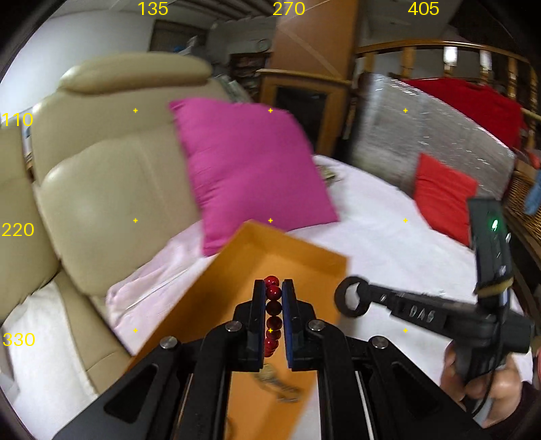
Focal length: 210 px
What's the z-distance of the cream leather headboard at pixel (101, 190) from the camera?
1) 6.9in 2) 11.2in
2)
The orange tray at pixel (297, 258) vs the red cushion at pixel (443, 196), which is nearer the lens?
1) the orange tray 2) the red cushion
1)
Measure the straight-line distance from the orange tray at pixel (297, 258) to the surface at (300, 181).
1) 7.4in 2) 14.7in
1)
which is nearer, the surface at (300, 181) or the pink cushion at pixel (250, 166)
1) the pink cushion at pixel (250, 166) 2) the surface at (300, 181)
1)
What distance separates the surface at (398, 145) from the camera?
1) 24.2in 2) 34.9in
2)
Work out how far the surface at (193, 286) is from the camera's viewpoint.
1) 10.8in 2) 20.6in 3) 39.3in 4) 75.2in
1)
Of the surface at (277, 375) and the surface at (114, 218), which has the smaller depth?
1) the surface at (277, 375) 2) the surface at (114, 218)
1)
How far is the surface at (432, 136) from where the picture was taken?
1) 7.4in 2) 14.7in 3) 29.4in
3)
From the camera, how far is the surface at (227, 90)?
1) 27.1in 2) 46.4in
1)
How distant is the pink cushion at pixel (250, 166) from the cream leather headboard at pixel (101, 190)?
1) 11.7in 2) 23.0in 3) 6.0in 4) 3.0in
1)
